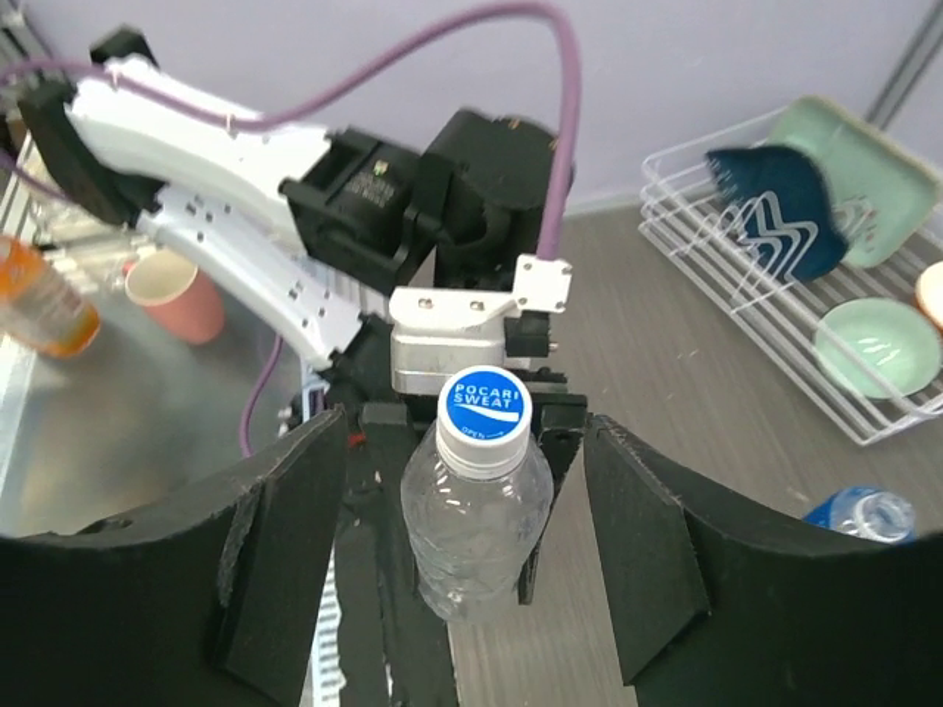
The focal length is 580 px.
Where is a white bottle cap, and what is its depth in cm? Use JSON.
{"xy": [486, 408], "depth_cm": 17.5}
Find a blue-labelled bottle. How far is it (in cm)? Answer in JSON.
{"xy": [862, 511], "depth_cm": 39.1}
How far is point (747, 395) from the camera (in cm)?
64.5
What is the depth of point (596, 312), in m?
0.717
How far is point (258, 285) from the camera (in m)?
0.477
